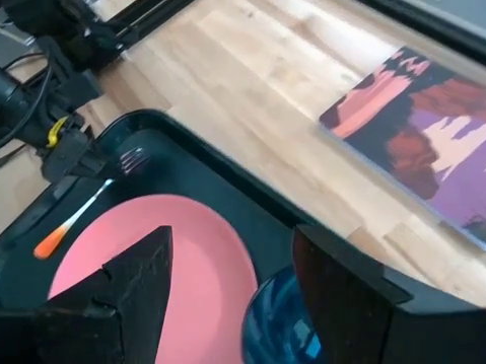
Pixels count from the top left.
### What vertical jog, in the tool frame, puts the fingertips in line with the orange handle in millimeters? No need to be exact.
Down: 180 mm.

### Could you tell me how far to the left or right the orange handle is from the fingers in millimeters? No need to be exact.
Left: 224 mm.

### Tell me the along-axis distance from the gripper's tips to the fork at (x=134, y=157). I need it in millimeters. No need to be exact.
~356 mm.

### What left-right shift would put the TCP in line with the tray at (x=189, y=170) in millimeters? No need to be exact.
Left: 32 mm.

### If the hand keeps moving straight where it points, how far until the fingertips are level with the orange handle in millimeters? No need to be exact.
~286 mm.

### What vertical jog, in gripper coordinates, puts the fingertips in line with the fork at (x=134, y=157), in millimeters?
Down: 76 mm.

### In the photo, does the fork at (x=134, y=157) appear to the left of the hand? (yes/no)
Yes.

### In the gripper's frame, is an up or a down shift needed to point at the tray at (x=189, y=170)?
Down.

